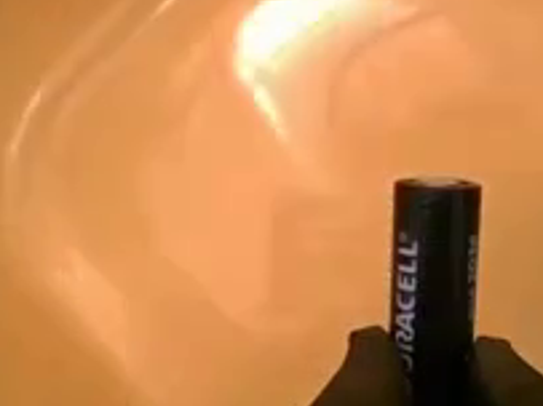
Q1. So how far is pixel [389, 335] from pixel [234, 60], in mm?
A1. 131 millimeters

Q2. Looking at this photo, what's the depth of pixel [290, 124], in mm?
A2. 220 millimeters

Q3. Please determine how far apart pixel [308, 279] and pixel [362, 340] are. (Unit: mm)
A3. 121 millimeters

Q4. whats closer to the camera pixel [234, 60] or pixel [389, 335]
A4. pixel [389, 335]

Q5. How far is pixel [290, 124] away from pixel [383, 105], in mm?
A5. 24 millimeters

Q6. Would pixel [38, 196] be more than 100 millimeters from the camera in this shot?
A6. yep

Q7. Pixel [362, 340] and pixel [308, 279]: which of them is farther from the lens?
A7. pixel [308, 279]

